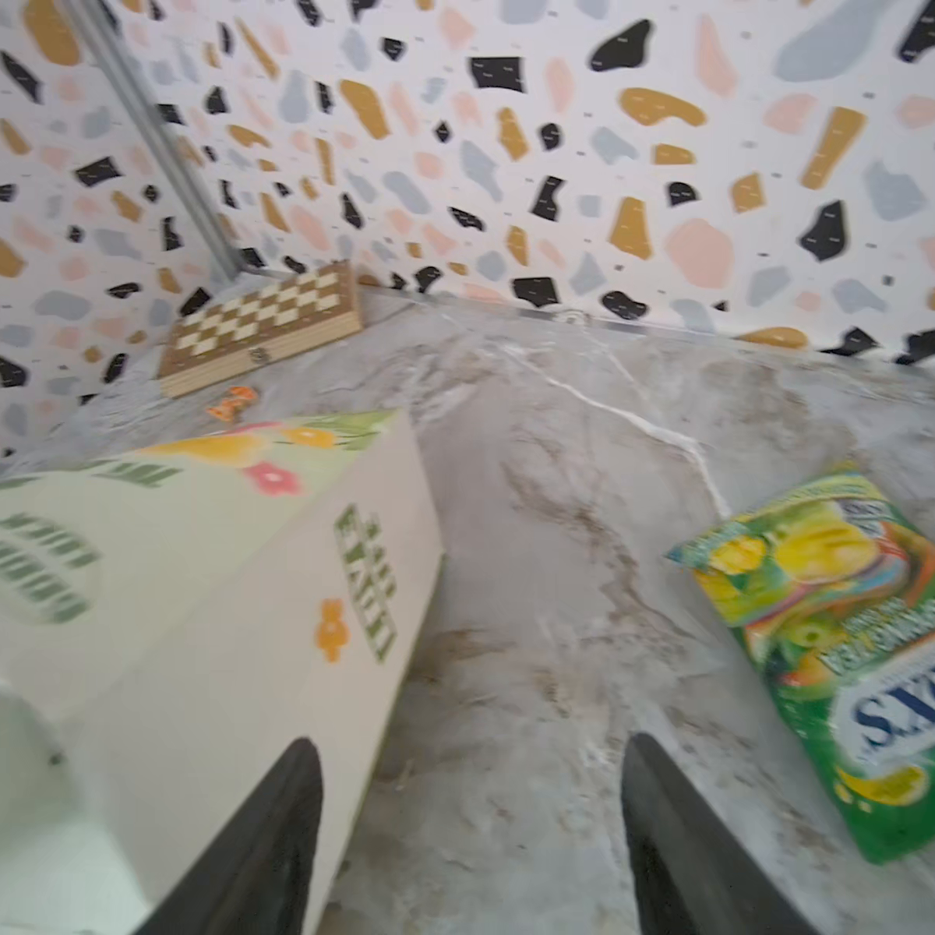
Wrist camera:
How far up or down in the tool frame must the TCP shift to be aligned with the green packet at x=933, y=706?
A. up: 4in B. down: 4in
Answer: B
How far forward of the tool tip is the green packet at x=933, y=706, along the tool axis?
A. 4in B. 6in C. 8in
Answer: A
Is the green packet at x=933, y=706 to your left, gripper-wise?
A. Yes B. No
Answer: B
